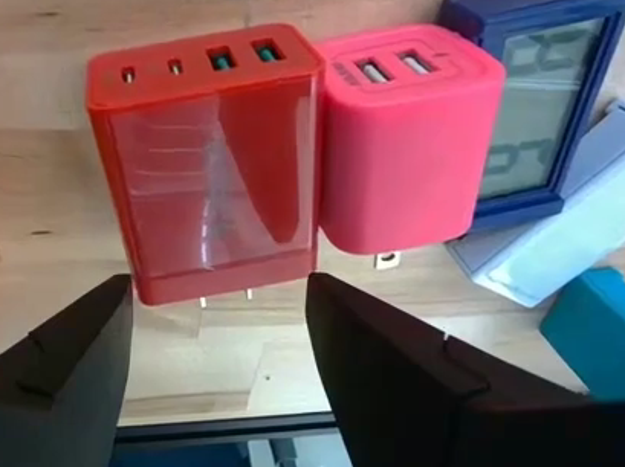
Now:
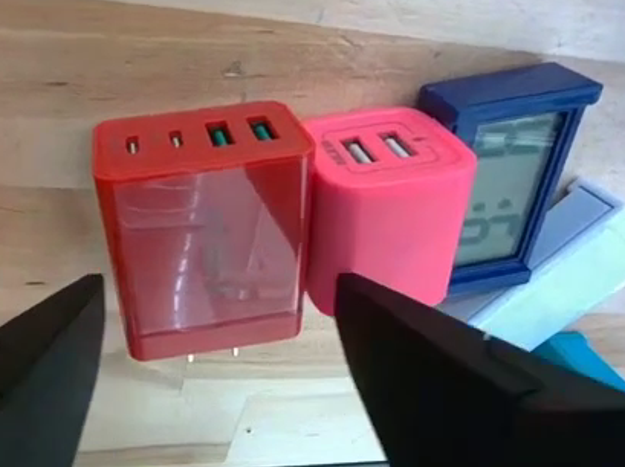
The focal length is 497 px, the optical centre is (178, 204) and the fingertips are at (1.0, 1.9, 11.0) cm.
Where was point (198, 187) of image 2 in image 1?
[200, 116]
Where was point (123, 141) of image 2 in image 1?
[118, 72]
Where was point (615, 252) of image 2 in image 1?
out of view
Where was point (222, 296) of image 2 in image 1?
[231, 234]
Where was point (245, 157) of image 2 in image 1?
[249, 81]
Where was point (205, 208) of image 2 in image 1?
[209, 138]
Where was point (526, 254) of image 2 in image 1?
[558, 182]
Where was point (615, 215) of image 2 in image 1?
out of view
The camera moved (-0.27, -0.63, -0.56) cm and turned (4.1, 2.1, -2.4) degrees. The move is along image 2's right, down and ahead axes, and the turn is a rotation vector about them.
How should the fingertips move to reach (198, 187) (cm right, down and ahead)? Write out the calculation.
Same point in image 1: (200, 116)
Lens distortion: small
Corrected for the turn = (200, 116) rotated by (-4.1, -2.1, 2.4) degrees = (185, 153)
Disparity in y = 153 - 187 = -34 px
Pixels from centre = 153 - 204 = -51 px
Depth = (focal length × move down - pixels from centre × move ahead) / disparity = (497 × (-0.63) - (-51) × (-0.56)) / (-34) = (-313.11 - 28.56) / (-34) = -341.67 / (-34) = 10.0 cm
Right of the camera = (x - centre x) × depth / focal length = (198 - 178) × 10.0 / 497 = 0.4 cm
Down from the camera = (y - centre y) × depth / focal length = (187 - 204) × 10.0 / 497 = -0.3 cm
Offset = (right, down, depth) - fingertips = (0.4, -0.3, 10.0) - (1.0, 1.9, 11.0) = (-0.6, -2.2, -1.0) cm
Is that point where the fingertips would close? no
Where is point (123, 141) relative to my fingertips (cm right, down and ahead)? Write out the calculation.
Same point in image 1: (118, 72)
Lens distortion: small
Corrected for the turn = (118, 72) rotated by (-4.1, -2.1, 2.4) degrees = (105, 106)
Disparity in y = 106 - 141 = -35 px
Pixels from centre = 106 - 204 = -98 px
Depth = (focal length × move down - pixels from centre × move ahead) / disparity = (497 × (-0.63) - (-98) × (-0.56)) / (-35) = (-313.11 - 54.88) / (-35) = -367.99 / (-35) = 10.5 cm
Right of the camera = (x - centre x) × depth / focal length = (123 - 178) × 10.5 / 497 = -1.2 cm
Down from the camera = (y - centre y) × depth / focal length = (141 - 204) × 10.5 / 497 = -1.3 cm
Offset = (right, down, depth) - fingertips = (-1.2, -1.3, 10.5) - (1.0, 1.9, 11.0) = (-2.2, -3.2, -0.5) cm
Is that point where the fingertips would close? no
